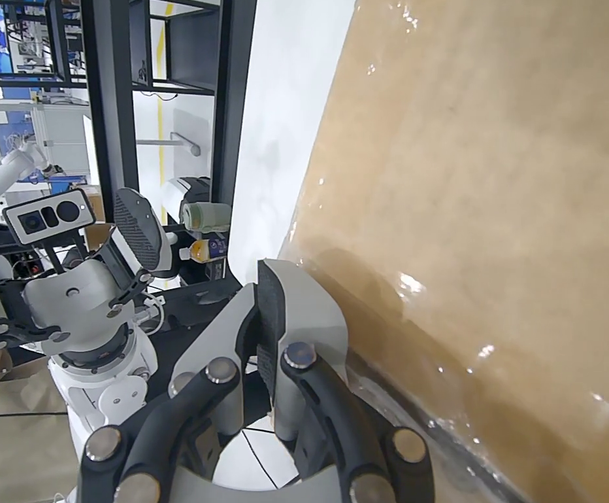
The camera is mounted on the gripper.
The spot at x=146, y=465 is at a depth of 0.06 meters.
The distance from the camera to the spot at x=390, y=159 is 0.10 meters.
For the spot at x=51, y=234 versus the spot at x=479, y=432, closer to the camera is the spot at x=479, y=432.
